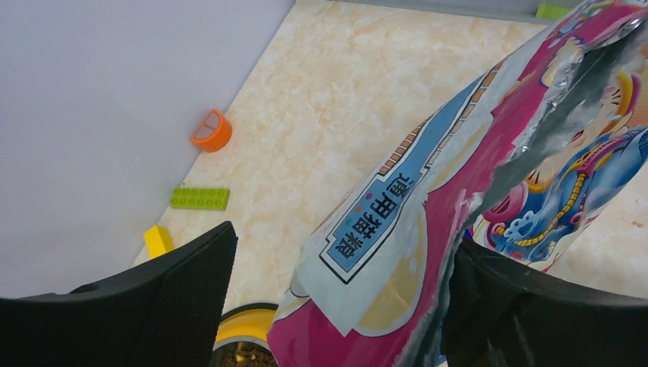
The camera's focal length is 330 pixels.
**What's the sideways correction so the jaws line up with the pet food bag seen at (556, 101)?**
Looks like 7.6 cm right.

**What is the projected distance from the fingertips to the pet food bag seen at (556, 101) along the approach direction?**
1.0 cm forward.

